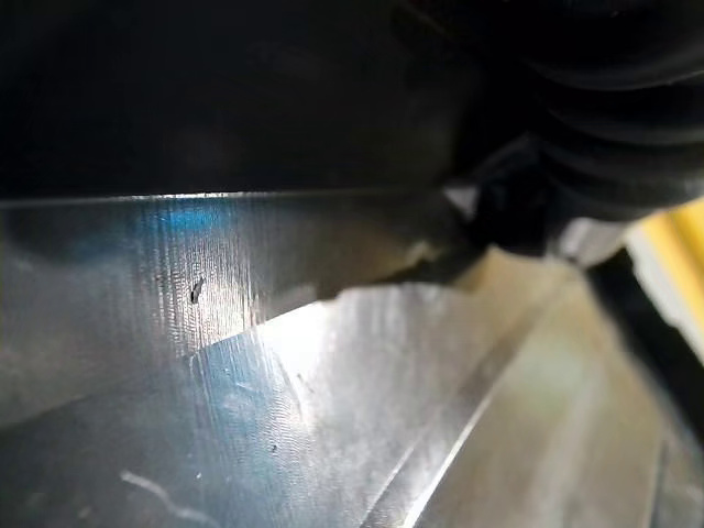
> What's the distance from my viewpoint to the spot at pixel (449,124) in centimetres? No need to be exact. Format: JSON
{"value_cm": 8}
> Camera distance of the spot at pixel (659,185) in centimetres? No need to be exact. Format: JSON
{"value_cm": 6}
> Find the depth of the spot at pixel (385,162). In centimetres, please. No need to be exact. Format: JSON
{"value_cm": 7}
> Tell me the distance between the camera and the spot at pixel (304,284). In centimetres, please. No need to be exact. Format: JSON
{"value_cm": 7}
> What distance is the spot at pixel (190,152) from the camera at in centimetres? No need to be exact. Format: JSON
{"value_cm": 5}
> Need depth of the spot at pixel (598,227) from the camera. In centimetres, please. No need to be exact. Format: JSON
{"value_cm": 9}
> Is distance camera to the spot at pixel (639,185) smaller than 3 centimeters? Format: JSON
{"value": false}
